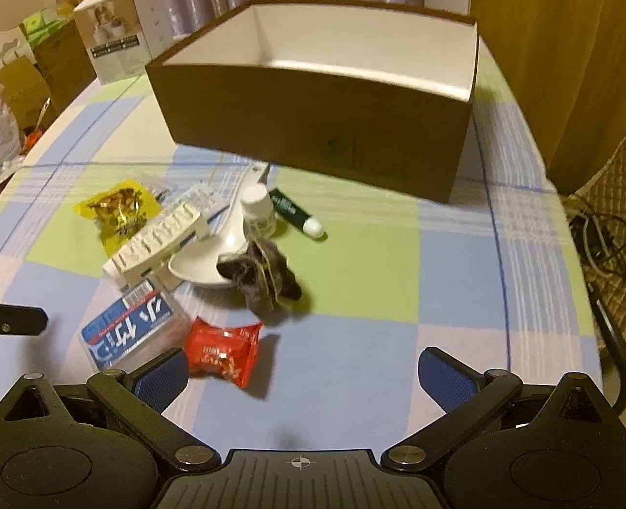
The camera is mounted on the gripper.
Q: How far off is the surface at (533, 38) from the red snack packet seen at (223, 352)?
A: Looks like 29.8 in.
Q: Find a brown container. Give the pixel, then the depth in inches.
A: (316, 121), 12.0 in
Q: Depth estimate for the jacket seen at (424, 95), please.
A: I can't spot any jacket.
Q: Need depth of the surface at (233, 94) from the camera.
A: About 12.4 in.
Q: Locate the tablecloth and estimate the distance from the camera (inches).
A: (350, 364), 9.5 in
